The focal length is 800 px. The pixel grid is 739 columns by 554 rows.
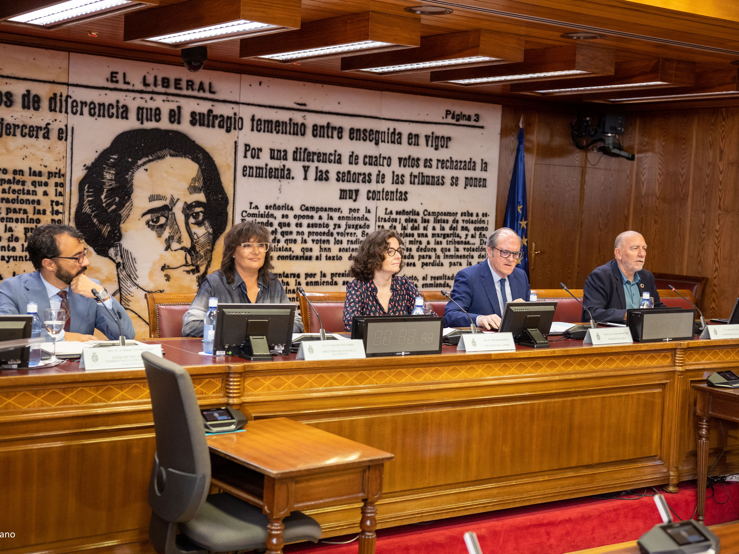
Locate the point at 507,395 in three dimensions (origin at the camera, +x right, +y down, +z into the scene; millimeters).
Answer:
(597, 515, 3475)

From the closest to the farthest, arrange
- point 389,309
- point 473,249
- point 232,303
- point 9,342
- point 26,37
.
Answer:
point 9,342 → point 232,303 → point 389,309 → point 26,37 → point 473,249

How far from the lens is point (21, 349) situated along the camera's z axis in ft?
8.47

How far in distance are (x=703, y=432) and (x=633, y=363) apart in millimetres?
484

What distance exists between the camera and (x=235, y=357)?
118 inches

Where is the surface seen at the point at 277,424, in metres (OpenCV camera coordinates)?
(-0.31, 0.50, 2.74)

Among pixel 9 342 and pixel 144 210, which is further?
pixel 144 210

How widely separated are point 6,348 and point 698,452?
3.27 m

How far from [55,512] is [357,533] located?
115 centimetres

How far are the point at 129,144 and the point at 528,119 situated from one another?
11.7 feet

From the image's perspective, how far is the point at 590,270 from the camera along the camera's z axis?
7765mm

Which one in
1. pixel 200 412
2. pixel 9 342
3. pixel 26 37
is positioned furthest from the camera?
pixel 26 37

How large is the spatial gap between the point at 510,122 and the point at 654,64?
188 centimetres

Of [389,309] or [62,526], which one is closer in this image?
[62,526]

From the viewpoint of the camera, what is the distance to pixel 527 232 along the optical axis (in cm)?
721

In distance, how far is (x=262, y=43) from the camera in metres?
4.95

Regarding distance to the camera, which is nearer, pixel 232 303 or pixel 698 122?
pixel 232 303

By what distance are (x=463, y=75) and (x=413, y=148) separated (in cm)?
104

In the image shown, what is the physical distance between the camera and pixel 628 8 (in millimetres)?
4071

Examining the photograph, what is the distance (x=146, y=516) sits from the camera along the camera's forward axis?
271 cm

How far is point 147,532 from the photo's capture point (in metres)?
2.70

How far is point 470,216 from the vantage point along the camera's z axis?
6.96 metres

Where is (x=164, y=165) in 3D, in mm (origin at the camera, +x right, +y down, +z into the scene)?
(-1406, -768, 5511)
